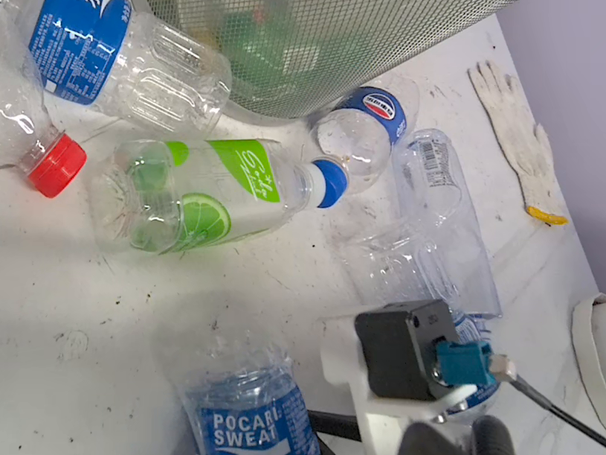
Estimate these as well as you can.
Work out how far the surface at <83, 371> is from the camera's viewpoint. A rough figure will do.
~25 cm
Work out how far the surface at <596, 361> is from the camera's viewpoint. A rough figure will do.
~65 cm
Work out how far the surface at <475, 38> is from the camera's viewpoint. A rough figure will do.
~79 cm
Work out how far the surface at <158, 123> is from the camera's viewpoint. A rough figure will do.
~29 cm
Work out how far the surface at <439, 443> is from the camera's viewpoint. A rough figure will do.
~10 cm
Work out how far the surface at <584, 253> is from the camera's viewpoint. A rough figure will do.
~85 cm
